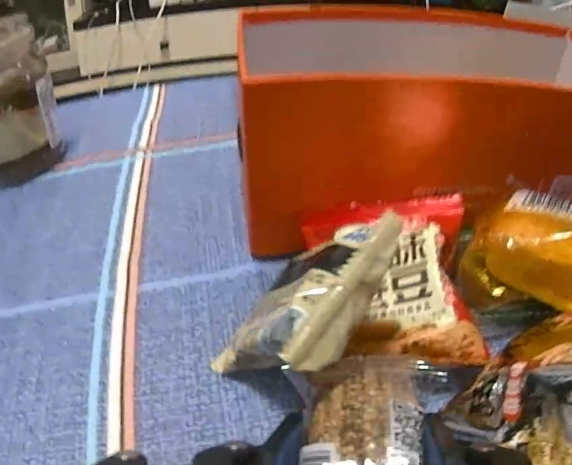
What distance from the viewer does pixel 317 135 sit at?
23.6 cm

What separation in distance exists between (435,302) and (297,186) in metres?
0.090

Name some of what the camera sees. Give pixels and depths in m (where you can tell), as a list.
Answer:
- yellow wrapped cake (562, 260): 0.199 m
- glass jar (8, 98)
- clear-wrapped grain bar (367, 434)
- open orange box (454, 139): 0.243 m

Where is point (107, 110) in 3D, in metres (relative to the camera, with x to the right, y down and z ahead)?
(-0.183, -0.126, 0.476)

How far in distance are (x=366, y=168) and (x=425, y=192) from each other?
3.8 centimetres

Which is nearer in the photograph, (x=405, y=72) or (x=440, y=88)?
(x=440, y=88)

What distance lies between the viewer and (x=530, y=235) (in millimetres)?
208

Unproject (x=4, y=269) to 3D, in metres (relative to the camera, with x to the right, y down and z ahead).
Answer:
(-0.186, 0.017, 0.291)

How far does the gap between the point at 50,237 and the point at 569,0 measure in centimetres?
178.6

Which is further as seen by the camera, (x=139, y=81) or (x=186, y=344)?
(x=139, y=81)

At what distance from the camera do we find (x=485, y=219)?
8.96 inches

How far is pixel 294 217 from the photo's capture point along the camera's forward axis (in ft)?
0.864

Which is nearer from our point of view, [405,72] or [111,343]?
[111,343]

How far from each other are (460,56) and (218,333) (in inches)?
11.85

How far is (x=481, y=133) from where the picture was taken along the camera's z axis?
24.1 centimetres

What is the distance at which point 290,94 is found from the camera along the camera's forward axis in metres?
0.222

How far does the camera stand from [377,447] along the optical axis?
126 mm

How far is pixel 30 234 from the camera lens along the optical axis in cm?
31.7
